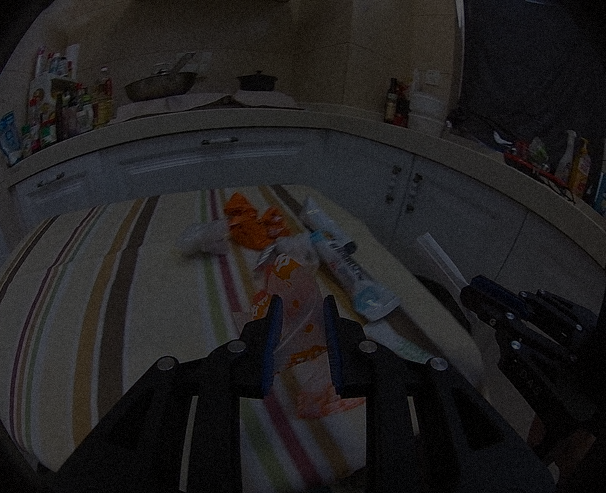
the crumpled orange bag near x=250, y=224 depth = 11 inches
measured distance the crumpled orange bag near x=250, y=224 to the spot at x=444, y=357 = 10 inches
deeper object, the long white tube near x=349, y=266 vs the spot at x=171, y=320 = The long white tube near x=349, y=266
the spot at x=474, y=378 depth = 6 inches
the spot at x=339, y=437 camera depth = 5 inches
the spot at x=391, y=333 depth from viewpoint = 8 inches
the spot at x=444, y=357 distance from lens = 7 inches
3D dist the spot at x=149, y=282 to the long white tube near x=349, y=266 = 9 inches
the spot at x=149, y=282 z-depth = 9 inches
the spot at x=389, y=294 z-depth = 9 inches
